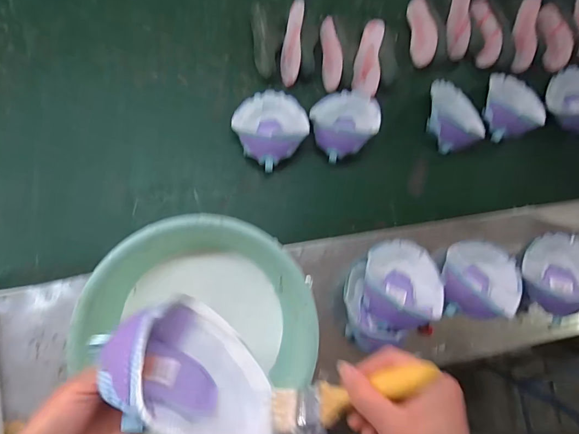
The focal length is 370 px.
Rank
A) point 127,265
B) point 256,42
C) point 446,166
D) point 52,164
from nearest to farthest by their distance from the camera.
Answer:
point 127,265
point 52,164
point 256,42
point 446,166

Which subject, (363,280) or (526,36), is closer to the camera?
(363,280)

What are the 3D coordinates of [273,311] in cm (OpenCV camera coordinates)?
(-2.6, 15.0, 58.5)

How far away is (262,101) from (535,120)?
0.513 meters

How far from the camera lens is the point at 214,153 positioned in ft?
2.140

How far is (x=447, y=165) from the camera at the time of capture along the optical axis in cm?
75.0

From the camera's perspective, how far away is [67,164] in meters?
0.609

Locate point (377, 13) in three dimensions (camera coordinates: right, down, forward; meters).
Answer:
(0.179, -0.418, 0.752)

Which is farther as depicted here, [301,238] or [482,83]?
[482,83]

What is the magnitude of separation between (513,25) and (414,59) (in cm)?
23.0

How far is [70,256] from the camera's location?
23.35 inches

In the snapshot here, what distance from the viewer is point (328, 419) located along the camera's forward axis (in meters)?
0.304

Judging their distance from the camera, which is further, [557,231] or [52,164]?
[557,231]

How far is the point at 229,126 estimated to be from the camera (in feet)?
2.167

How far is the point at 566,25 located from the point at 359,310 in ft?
2.380

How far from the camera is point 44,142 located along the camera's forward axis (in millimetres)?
600

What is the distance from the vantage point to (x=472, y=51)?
2.512ft

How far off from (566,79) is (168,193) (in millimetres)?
833

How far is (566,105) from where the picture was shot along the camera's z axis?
0.762 m

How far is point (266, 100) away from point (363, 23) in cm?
25.2

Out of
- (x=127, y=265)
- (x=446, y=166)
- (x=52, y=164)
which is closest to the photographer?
(x=127, y=265)

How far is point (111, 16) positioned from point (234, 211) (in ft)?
1.382

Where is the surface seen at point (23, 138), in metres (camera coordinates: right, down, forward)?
(-0.440, -0.131, 0.596)
